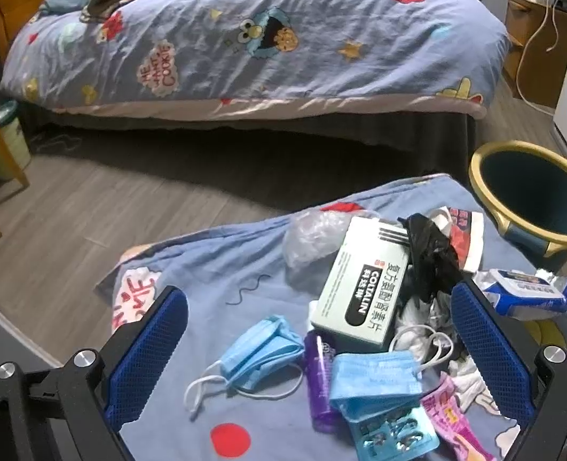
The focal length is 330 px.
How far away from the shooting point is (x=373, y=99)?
54.5cm

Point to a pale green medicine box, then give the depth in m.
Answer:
[363, 285], 0.306 m

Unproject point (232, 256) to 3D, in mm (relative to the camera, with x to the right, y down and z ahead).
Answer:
(-63, 32, 401)

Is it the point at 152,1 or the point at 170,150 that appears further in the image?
the point at 170,150

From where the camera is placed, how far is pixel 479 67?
415mm

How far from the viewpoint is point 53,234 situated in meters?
0.81

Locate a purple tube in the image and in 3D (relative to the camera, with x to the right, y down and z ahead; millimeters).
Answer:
(317, 377), at (27, 134, 275)

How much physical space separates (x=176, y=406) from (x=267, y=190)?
2.106 ft

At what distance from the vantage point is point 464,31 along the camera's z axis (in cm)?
42.0

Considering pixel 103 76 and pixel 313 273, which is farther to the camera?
pixel 103 76

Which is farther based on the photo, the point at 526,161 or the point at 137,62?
the point at 137,62

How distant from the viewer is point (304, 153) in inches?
37.29

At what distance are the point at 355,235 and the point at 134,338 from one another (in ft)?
0.93

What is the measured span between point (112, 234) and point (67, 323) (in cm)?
27.6

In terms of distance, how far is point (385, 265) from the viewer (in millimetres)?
312

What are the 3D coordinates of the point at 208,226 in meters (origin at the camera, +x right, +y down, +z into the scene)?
(-0.183, -0.008, 0.788)

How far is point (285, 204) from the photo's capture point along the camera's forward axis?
813 millimetres

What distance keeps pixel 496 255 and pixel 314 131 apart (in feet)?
1.68

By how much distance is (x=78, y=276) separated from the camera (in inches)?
27.70
